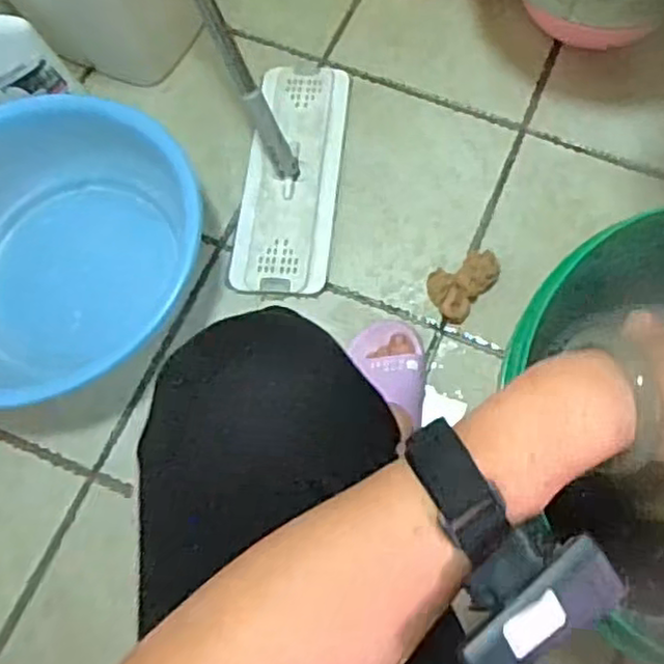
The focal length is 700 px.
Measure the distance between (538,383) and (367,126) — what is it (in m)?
0.697

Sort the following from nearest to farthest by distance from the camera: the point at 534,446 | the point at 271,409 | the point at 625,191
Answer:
the point at 534,446, the point at 271,409, the point at 625,191

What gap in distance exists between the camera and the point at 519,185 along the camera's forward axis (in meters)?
0.888

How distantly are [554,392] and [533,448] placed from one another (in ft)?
0.088

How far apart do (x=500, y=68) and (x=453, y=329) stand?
386mm

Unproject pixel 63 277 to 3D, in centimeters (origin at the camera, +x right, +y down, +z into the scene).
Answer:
(-33.8, -7.8, 98.7)

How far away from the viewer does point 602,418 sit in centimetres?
29.2

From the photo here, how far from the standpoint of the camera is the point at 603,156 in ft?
2.847

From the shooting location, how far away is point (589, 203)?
0.867m

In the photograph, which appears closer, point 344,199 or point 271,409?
point 271,409

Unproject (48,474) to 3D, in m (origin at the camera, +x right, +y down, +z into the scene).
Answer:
(-0.306, 0.152, 0.880)

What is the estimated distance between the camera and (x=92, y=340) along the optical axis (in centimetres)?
99.3

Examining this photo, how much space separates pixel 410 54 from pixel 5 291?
0.614 metres

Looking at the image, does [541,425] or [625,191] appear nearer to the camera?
[541,425]

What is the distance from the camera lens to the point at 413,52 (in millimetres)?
967

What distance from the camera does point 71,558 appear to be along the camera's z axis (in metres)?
0.868

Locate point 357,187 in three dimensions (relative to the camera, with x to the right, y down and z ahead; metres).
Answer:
(0.038, -0.193, 0.914)

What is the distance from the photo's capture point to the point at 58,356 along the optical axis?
0.981 meters

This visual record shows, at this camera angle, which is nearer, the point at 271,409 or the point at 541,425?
the point at 541,425

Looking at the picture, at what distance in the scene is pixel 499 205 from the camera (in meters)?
0.887

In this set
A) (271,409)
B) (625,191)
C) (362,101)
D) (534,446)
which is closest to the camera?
(534,446)

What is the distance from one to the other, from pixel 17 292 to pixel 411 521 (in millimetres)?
803

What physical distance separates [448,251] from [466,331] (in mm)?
105
